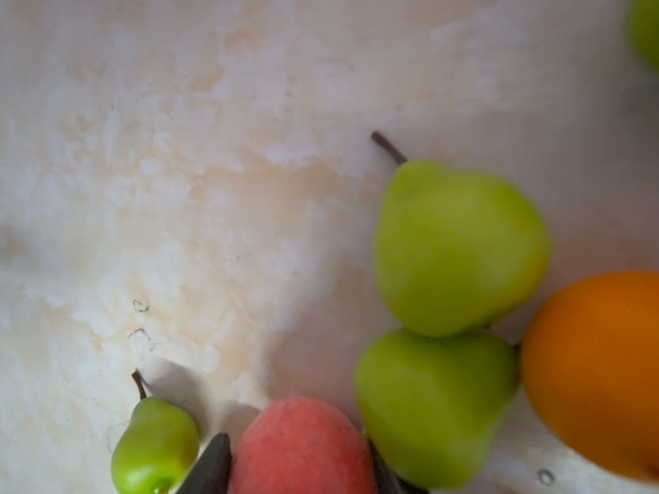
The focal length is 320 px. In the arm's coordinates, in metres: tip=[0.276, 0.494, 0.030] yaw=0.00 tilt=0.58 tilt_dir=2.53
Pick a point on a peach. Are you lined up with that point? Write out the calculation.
Peach: pixel (301, 481)
Spot straight below the gripper: (297, 447)
Offset right in the image ≈ 0.010 m
Offset up in the image ≈ 0.007 m (as if seen from straight overhead; perspective puts the point's pixel below the landing spot)
Image right, in the arm's axes = (cos(yaw), sin(yaw)) = (cos(0.00), sin(0.00)) = (1.000, 0.000)
Image up, in the arm's axes = (-sin(yaw), cos(yaw)) = (0.000, 1.000)
Move = offset right × image right + offset up × image up = 0.010 × (1.000, 0.000) + 0.007 × (0.000, 1.000) = (0.010, 0.007) m
Goal = tip + move = (0.276, 0.494) + (0.010, 0.007) = (0.286, 0.501) m
Length of the move = √(0.010² + 0.007²) = 0.012 m
Lined up (within 0.02 m)? 0.012 < 0.02, so yes
